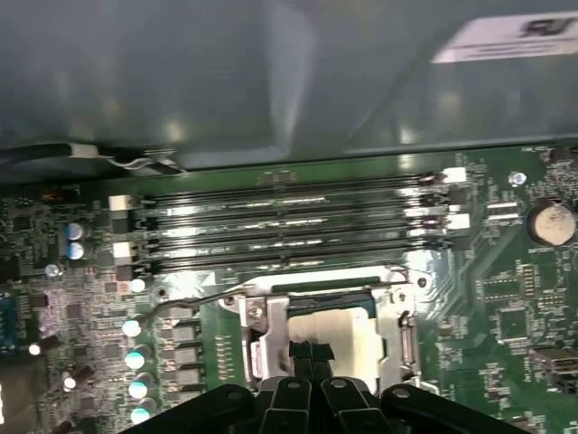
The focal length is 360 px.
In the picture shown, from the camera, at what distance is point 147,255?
16.4 centimetres

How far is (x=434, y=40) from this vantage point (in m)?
0.062

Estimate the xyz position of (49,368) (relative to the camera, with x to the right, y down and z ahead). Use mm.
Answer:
(-117, 71, 172)

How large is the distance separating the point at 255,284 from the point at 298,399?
0.075 meters

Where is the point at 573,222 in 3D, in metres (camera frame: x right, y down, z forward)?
(0.140, 0.001, 0.173)

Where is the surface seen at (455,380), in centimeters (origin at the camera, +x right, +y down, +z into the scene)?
(8.4, 8.0, 17.8)

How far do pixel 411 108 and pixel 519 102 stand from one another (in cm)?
3.4

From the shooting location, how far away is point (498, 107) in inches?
4.38

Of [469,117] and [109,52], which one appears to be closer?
[109,52]

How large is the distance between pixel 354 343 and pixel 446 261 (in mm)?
61

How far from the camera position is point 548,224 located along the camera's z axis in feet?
0.566

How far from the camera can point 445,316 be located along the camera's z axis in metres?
0.178

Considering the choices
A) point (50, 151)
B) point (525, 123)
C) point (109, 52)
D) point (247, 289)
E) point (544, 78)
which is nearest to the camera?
point (109, 52)

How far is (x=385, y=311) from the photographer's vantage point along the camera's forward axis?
6.70 inches

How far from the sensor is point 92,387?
0.172m

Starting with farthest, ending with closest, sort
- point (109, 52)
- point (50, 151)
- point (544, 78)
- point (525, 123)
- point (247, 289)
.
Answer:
point (247, 289), point (525, 123), point (50, 151), point (544, 78), point (109, 52)

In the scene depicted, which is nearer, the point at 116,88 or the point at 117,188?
the point at 116,88

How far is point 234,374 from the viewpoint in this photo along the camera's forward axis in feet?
0.573

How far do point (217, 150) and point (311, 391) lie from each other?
0.103 m

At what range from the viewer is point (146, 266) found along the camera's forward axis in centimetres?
16.0

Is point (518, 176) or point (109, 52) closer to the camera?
point (109, 52)

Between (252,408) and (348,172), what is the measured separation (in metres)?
0.112

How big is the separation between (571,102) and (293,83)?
9.4 cm
